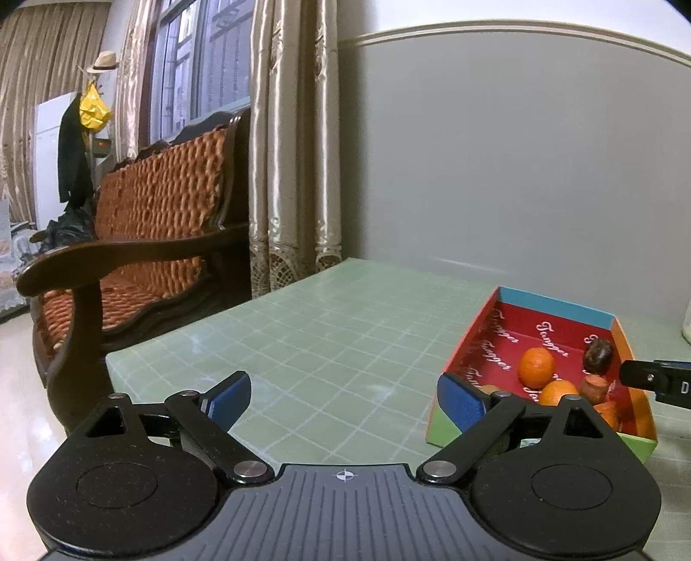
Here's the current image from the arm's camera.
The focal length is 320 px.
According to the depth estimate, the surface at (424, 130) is 23.3 inches from the camera.
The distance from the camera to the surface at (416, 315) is 16.8 inches.
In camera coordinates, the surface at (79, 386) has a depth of 18.3 inches.
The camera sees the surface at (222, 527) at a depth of 1.6 inches.
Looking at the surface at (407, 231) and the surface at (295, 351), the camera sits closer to the surface at (295, 351).
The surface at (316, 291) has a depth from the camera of 20.0 inches.
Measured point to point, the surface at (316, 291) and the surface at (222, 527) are 18.4 inches apart.
